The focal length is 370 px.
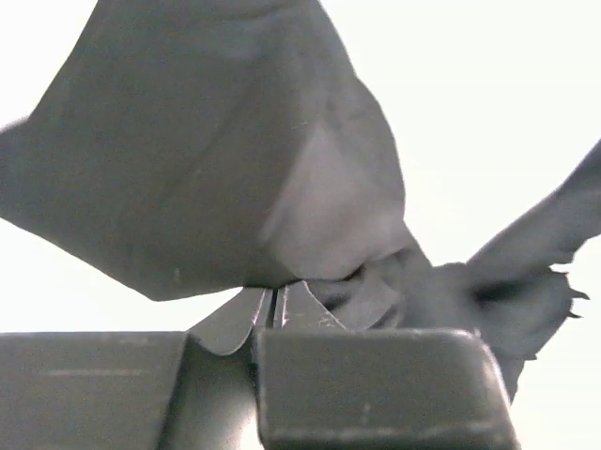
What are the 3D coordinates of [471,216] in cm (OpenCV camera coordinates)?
(17.3, -1.2, 35.5)

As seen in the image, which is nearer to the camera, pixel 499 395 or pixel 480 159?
pixel 499 395

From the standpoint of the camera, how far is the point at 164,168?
0.159 m

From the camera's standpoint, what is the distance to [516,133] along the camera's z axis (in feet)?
1.014

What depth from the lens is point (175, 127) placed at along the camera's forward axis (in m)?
0.159

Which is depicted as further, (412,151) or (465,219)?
(465,219)

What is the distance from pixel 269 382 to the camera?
32mm

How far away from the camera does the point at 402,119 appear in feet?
0.891

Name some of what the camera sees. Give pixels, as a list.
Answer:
- cloth (235, 169)

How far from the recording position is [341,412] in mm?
30

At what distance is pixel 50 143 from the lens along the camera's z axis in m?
0.163

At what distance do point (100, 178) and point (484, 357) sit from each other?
16.8cm

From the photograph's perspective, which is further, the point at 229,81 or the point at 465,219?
the point at 465,219

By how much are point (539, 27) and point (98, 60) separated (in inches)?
11.22

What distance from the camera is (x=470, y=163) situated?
1.035 ft

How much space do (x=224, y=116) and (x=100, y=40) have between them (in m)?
0.069

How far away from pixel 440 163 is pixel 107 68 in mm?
252

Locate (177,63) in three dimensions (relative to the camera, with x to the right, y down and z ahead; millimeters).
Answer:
(-51, -73, 161)
